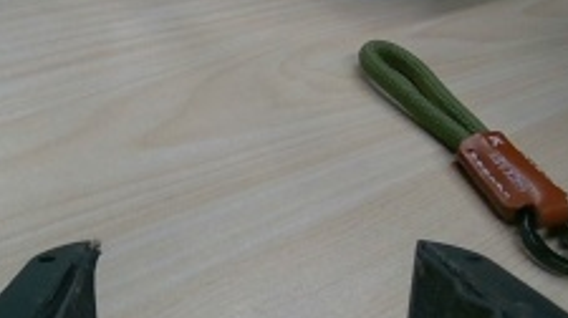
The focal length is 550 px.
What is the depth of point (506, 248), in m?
0.174
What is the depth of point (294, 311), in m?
0.147
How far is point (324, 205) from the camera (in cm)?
17.4
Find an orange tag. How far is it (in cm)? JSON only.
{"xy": [516, 185], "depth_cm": 17.8}
